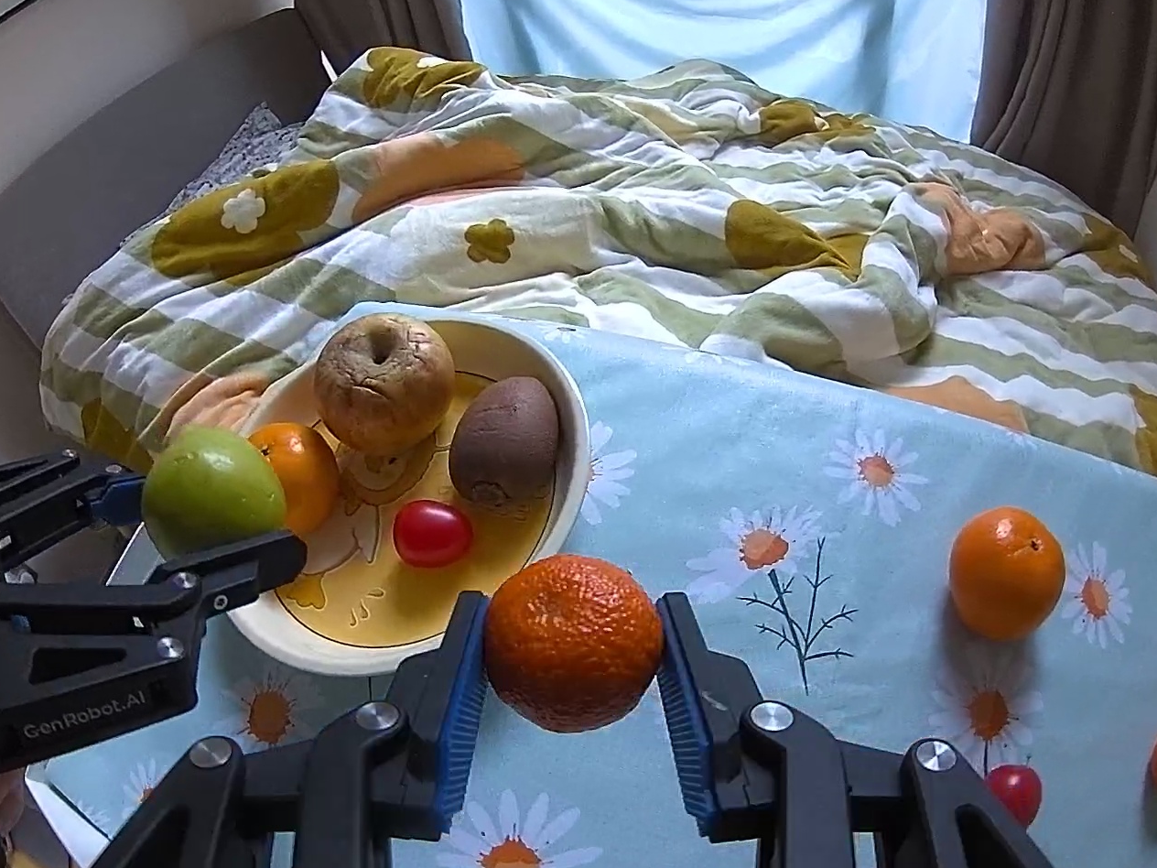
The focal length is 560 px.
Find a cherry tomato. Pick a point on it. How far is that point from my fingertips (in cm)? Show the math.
Where the fingertips would meet: pixel (572, 624), depth ≈ 12.9 cm
Cherry tomato: pixel (431, 536), depth ≈ 23.2 cm
Forward = object depth - fingertip depth = 23.2 - 12.9 = 10.3 cm
Right of the fingertips ≈ -5.9 cm
Down from the fingertips ≈ -0.8 cm
Distance = √(forward² + right² + down²) = √(10.3² + (-5.9)² + (-0.8)²) = 11.9 cm
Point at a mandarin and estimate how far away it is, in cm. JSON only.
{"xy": [574, 634], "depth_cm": 9.7}
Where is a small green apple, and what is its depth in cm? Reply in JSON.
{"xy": [212, 490], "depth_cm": 14.6}
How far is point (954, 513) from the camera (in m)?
0.229
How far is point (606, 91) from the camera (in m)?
0.963
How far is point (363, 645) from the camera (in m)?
0.228
